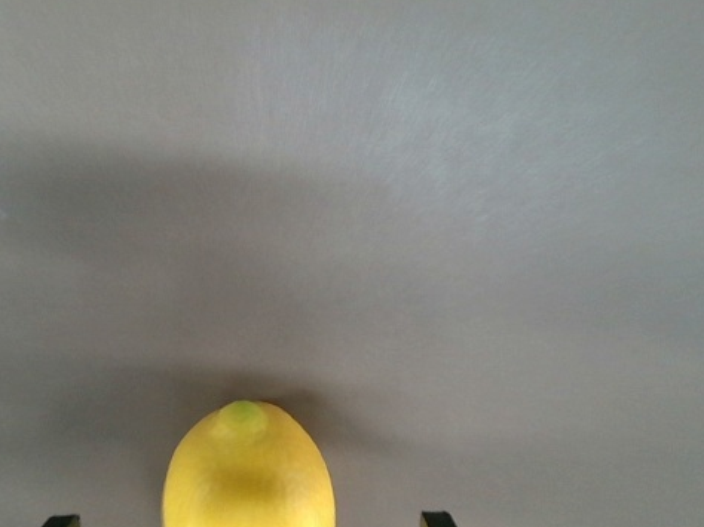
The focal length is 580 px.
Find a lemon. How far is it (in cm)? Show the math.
Position in the image: (247, 490)
Opposite edges: (162, 518), (334, 518)
Size in pixels = 334 - 162 = 172 px
Actual size: about 6.1 cm
Distance from the camera = focal length * actual size / size in pixels = 580 * 6.1 / 172 = 20.6 cm
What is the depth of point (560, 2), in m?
0.20
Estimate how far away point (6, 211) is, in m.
0.22
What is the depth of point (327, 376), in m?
0.23
